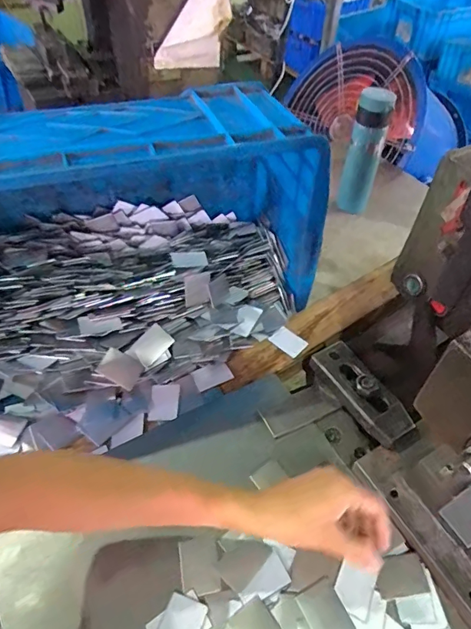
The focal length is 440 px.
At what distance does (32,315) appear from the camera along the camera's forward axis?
551 millimetres

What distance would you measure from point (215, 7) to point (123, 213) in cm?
89.7

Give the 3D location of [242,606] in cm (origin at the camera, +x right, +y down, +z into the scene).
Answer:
(0.7, 25.9, 38.4)

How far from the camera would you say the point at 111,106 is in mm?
498

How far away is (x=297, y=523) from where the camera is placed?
1.147 feet

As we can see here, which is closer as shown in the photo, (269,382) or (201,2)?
(269,382)

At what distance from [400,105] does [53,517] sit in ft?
3.84

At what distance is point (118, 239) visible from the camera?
611 millimetres

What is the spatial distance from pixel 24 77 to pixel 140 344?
98.9 centimetres

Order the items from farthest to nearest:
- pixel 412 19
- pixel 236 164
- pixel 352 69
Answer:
pixel 412 19 → pixel 352 69 → pixel 236 164

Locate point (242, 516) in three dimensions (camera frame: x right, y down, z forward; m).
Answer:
(0.007, 0.162, 0.349)

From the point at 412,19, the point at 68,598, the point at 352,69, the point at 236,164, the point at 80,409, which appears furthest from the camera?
the point at 412,19

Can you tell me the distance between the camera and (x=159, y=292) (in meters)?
0.58

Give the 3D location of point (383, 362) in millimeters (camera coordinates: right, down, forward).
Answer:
(195, 63, 559)

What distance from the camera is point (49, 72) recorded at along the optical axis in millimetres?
1125

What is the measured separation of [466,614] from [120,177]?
0.60m

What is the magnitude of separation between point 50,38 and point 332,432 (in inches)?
54.17

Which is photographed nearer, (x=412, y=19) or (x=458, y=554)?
(x=458, y=554)

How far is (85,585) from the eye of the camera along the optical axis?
40.5cm

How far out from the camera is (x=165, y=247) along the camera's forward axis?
0.63m

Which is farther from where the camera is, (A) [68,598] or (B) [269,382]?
(B) [269,382]

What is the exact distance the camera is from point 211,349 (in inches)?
22.61

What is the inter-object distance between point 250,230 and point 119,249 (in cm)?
19.6
